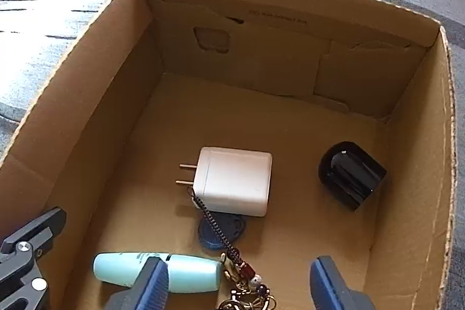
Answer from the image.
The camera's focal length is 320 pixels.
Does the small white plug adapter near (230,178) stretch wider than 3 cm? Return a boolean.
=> True
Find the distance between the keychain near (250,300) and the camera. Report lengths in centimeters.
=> 20.0 cm.
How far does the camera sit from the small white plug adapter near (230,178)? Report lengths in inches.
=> The small white plug adapter near (230,178) sits about 8.3 in away.
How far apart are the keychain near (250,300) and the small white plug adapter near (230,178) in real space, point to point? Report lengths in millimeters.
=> It's about 82 mm.
